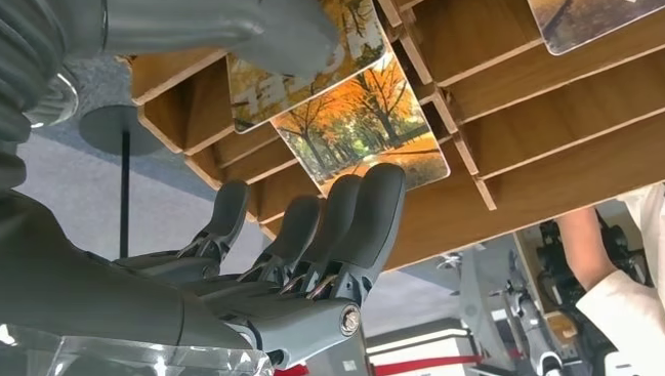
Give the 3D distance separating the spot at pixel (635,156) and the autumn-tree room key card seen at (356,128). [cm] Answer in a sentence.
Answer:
From the spot at pixel (635,156) to the autumn-tree room key card seen at (356,128) it is 12.8 centimetres.
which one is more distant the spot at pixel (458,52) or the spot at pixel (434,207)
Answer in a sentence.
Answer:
Comparing the spot at pixel (434,207) and the spot at pixel (458,52), the more distant object is the spot at pixel (434,207).
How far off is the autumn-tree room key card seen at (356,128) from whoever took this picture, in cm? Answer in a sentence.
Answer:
The depth of the autumn-tree room key card seen at (356,128) is 17.3 centimetres.
